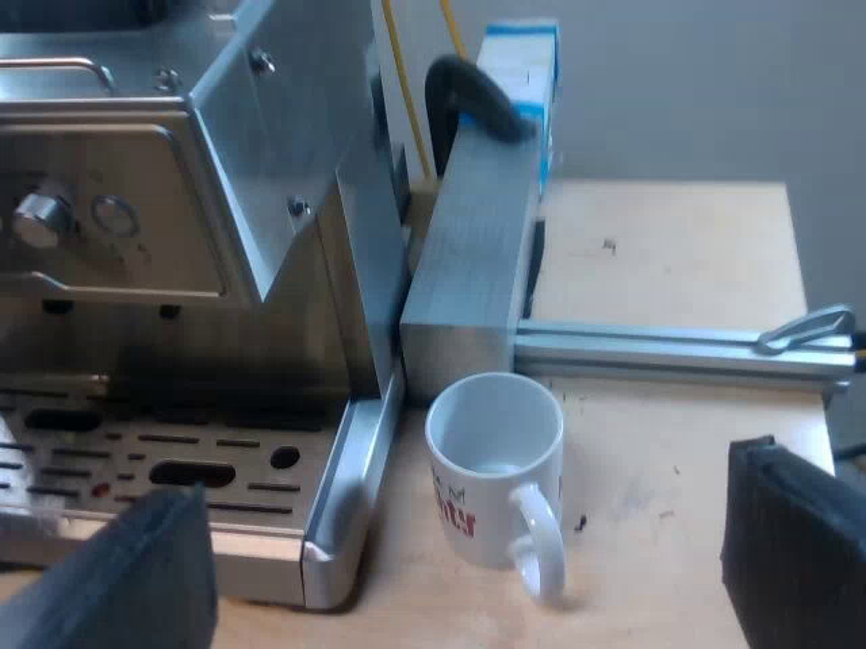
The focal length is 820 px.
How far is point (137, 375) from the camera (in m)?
0.590
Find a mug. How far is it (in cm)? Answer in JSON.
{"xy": [494, 426], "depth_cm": 53.5}
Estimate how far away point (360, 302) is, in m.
0.515
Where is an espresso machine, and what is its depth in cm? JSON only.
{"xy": [206, 277], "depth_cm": 36.0}
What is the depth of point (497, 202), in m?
0.671
